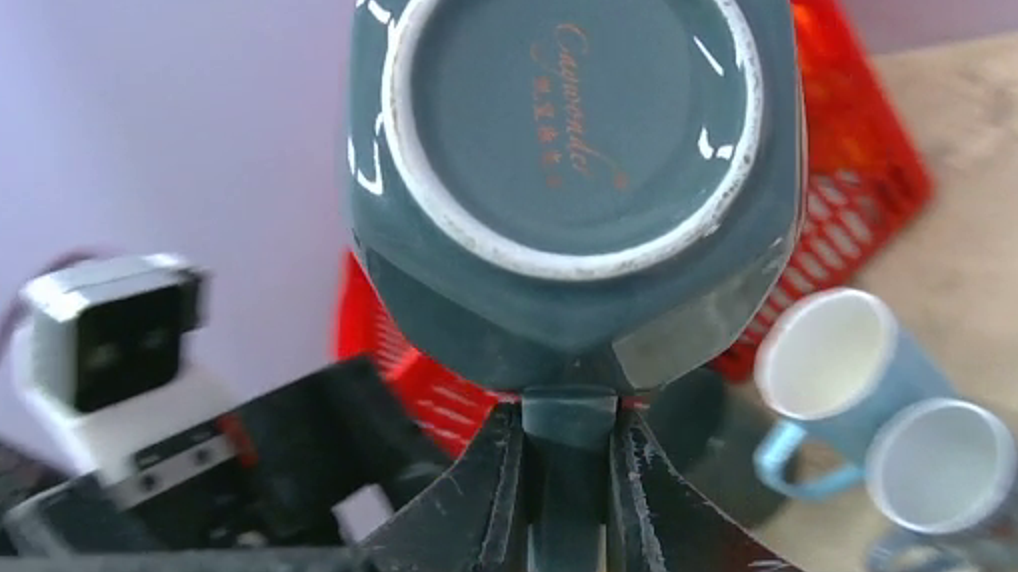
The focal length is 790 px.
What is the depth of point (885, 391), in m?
0.40
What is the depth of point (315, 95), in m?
0.75
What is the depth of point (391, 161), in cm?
9.3
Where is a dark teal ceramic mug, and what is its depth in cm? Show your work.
Position in the image: (577, 155)
Edges: (396, 321), (799, 96)
Span in the image = √((799 − 396)² + (321 − 96)²) = 462 px
Real span ≈ 5.9 cm
Distance from the camera = focal length × real span ÷ span in the image = 790 × 5.9 ÷ 462 = 10.1 cm
